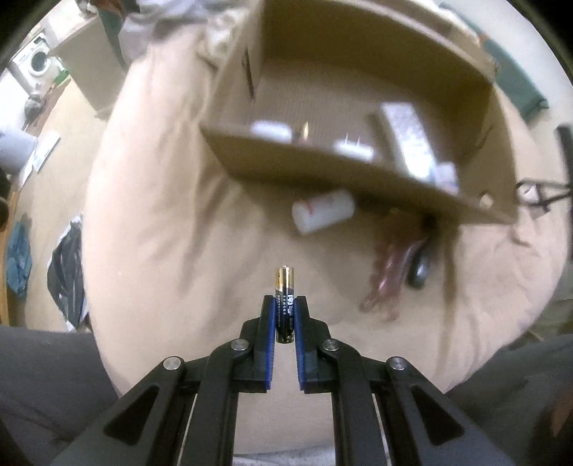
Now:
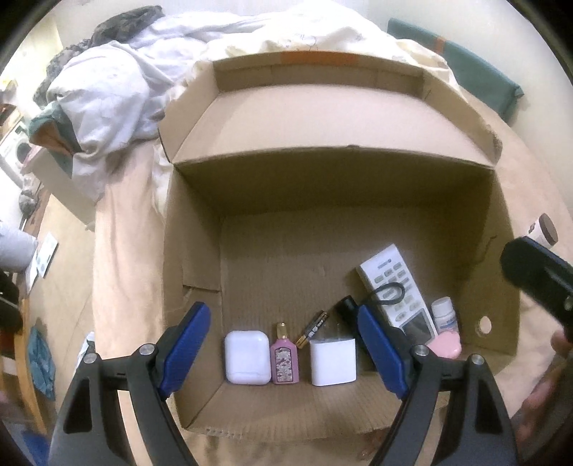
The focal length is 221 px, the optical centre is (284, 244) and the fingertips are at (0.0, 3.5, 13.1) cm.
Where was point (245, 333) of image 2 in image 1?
[272, 125]
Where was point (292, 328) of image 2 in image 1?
[316, 138]
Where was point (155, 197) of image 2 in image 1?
[207, 45]
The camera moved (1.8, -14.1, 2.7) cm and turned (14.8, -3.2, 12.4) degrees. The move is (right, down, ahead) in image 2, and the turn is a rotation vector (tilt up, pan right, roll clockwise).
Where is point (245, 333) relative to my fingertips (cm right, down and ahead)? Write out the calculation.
Match in image 1: (272, 125)
Lens distortion: too large to triangulate
Depth by eye ≈ 19.2 cm
Right of the camera ≈ -3.6 cm
Down from the camera ≈ 8.3 cm
From the fingertips = (right, down, depth) − fingertips = (-3.6, 8.3, 19.2) − (0.0, 3.5, 13.1) = (-3.6, 4.8, 6.1) cm
If I closed now, would that point be between the fingertips? no
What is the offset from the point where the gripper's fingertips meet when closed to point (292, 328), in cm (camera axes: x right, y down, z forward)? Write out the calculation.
Match in image 1: (316, 138)
Lens distortion: too large to triangulate
Depth by eye ≈ 20.4 cm
Right of the camera ≈ 0.8 cm
Down from the camera ≈ 8.2 cm
From the fingertips = (right, down, depth) − fingertips = (0.8, 8.2, 20.4) − (0.0, 3.5, 13.1) = (0.8, 4.7, 7.3) cm
If I closed now, would that point be between the fingertips? no
